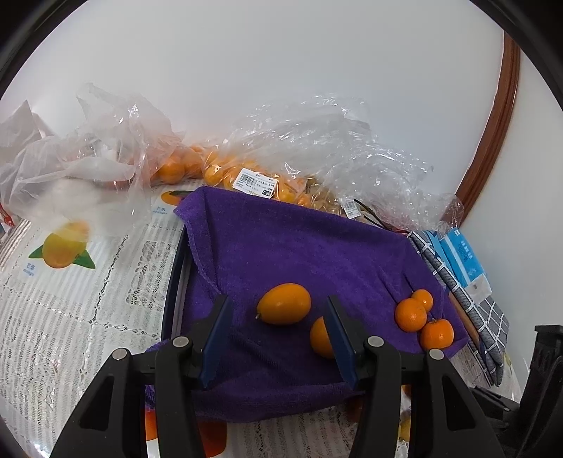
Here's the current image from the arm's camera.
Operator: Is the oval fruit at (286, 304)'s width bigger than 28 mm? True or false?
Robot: True.
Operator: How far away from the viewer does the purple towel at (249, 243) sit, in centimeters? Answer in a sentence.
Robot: The distance between the lens and the purple towel at (249, 243) is 22.7 cm.
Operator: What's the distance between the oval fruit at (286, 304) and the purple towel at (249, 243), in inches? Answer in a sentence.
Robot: The oval fruit at (286, 304) and the purple towel at (249, 243) sit about 3.7 in from each other.
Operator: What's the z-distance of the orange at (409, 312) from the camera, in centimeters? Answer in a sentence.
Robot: From where the picture was taken, the orange at (409, 312) is about 19.4 cm away.
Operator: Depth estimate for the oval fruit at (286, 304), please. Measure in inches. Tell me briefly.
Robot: The depth of the oval fruit at (286, 304) is 6.0 in.
